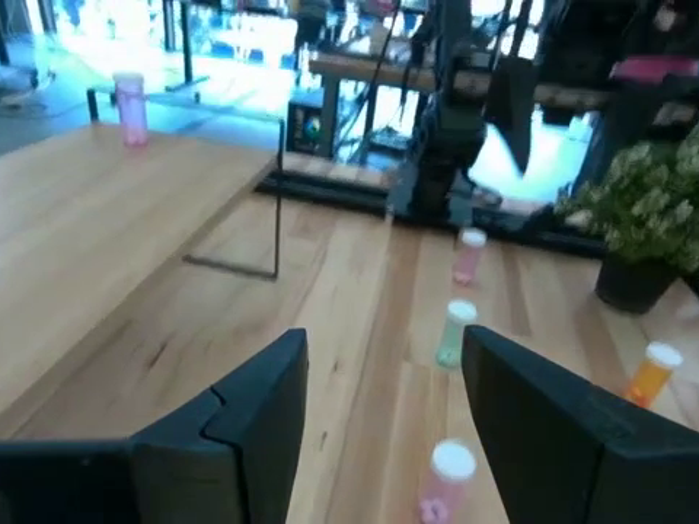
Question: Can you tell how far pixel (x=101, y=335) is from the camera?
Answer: 0.230 metres

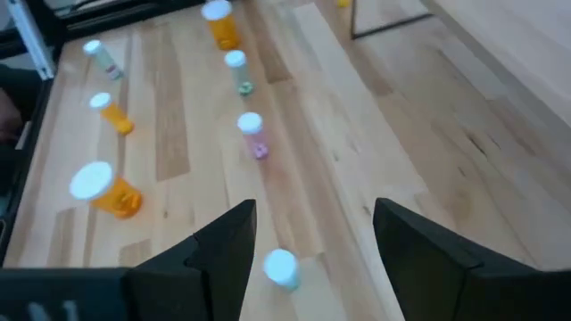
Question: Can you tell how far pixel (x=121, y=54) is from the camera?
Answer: 0.535 metres

